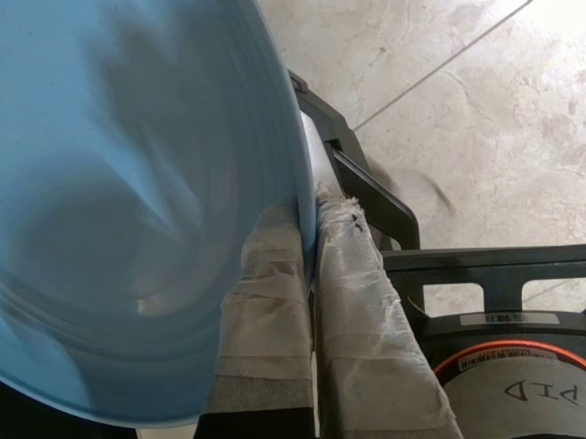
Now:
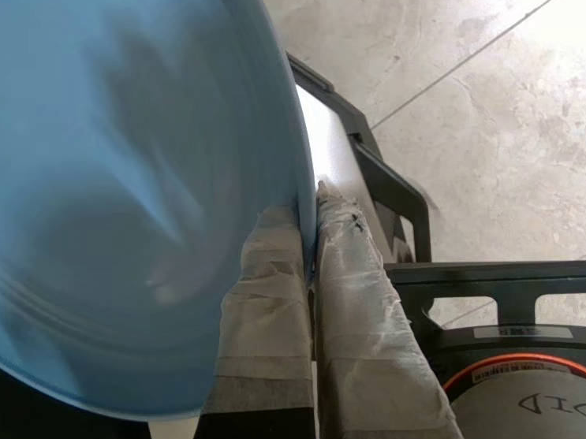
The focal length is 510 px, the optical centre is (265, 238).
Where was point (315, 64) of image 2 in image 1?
[291, 57]
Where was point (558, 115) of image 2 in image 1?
[563, 113]
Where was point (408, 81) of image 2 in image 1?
[395, 76]
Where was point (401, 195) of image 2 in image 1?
[386, 211]
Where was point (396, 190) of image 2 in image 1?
[381, 205]
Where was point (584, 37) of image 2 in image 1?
out of view
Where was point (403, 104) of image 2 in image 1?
[390, 102]
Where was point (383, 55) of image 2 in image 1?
[367, 47]
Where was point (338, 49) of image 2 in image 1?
[317, 40]
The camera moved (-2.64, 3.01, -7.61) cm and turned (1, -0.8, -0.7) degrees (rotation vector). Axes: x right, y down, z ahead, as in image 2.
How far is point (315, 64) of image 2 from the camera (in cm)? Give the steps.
Same point in image 1: (291, 57)
Lens distortion: small
With the camera's turn undone = (291, 57) rotated by (-1, 0.8, 0.7) degrees = (300, 67)
Parallax in x = 300 − 315 = -15 px
Pixels from centre = 300 − 265 = 35 px
Depth = (focal length × move right − pixels from centre × move ahead) ÷ parallax = (510 × (-2.64) − 35 × (-7.61)) ÷ (-15) = (-1346.4 − (-266.35)) ÷ (-15) = -1080.05 ÷ (-15) = 72.0 cm
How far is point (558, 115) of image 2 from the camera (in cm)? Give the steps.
Same point in image 1: (563, 113)
Lens distortion: small
With the camera's turn undone = (563, 113) rotated by (-1, 0.8, 0.7) degrees = (573, 125)
Parallax in x = 573 − 558 = 15 px
Pixels from centre = 573 − 265 = 308 px
Depth = (focal length × move right − pixels from centre × move ahead) ÷ parallax = (510 × (-2.64) − 308 × (-7.61)) ÷ 15 = (-1346.4 − (-2343.88)) ÷ 15 = 997.48 ÷ 15 = 66.5 cm
